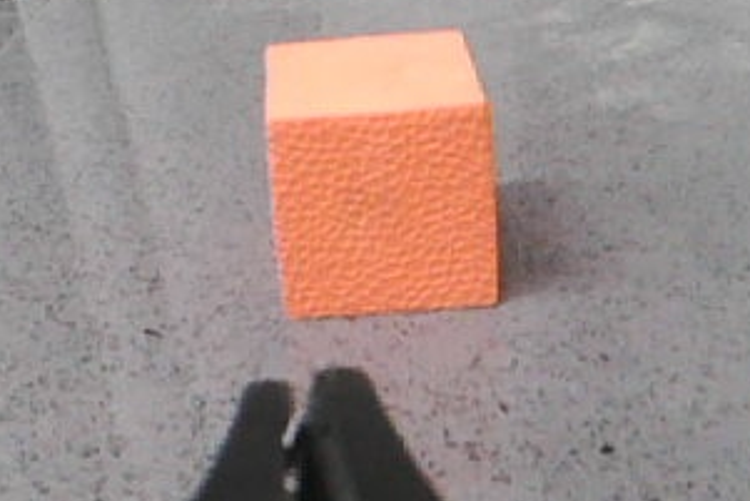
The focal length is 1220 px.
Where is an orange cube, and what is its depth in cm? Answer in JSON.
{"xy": [377, 123], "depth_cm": 31.4}
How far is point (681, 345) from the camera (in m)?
0.311
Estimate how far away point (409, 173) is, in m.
0.319
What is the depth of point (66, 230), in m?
0.401
